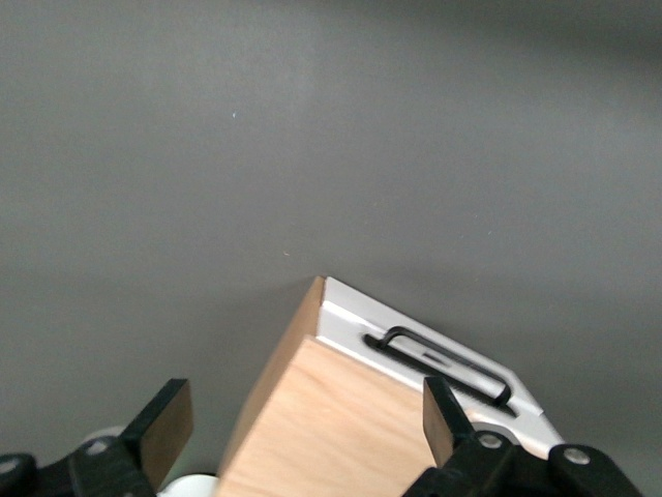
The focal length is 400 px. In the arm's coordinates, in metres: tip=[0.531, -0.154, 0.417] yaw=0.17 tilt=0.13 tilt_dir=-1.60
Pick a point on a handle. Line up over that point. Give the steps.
Handle: at (439, 362)
Going straight down, the gripper lands at: (334, 233)
Gap right in the picture ~ 0.125 m
Gap up in the picture ~ -0.134 m
Picture right, in the arm's axes = (cos(yaw), sin(yaw)) = (cos(0.17), sin(0.17)) = (0.986, 0.169)
Picture up, in the arm's axes = (-sin(yaw), cos(yaw)) = (-0.169, 0.986)
Move = gap right * picture right + gap up * picture up = 0.125 * (0.986, 0.169) + (-0.134) * (-0.169, 0.986) = (0.146, -0.111) m
Goal = tip + move = (0.531, -0.154) + (0.146, -0.111) = (0.677, -0.265) m
Distance to move = sqrt(0.146**2 + (-0.111)**2) = 0.183 m
Already lined up (within 0.02 m)? 0.183 >= 0.02, so no
